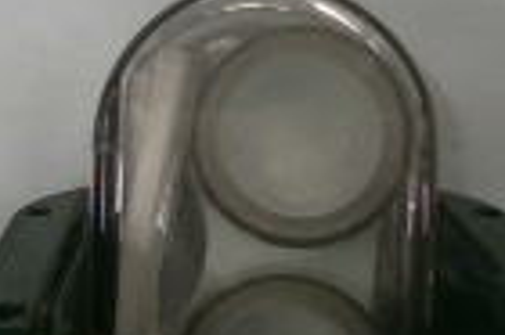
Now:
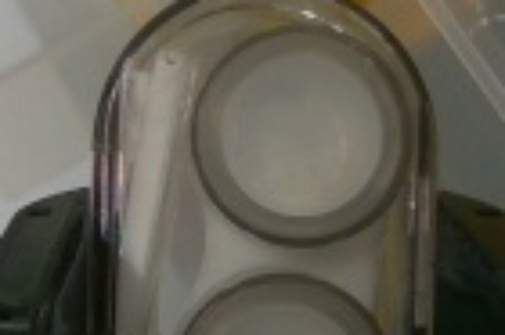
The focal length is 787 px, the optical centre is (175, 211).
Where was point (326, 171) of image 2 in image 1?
moved
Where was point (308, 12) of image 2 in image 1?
moved
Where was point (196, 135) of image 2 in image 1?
moved
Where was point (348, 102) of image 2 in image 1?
moved
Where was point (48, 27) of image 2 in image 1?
out of view
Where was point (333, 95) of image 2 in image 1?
moved
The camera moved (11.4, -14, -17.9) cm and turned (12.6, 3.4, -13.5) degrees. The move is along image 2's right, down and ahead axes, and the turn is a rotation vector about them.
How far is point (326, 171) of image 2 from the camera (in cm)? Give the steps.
In image 1: it moved, so can't triangulate
Depth by eye ≈ 8.1 cm
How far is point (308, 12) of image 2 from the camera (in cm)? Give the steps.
In image 1: it moved, so can't triangulate
Depth by eye ≈ 8.2 cm
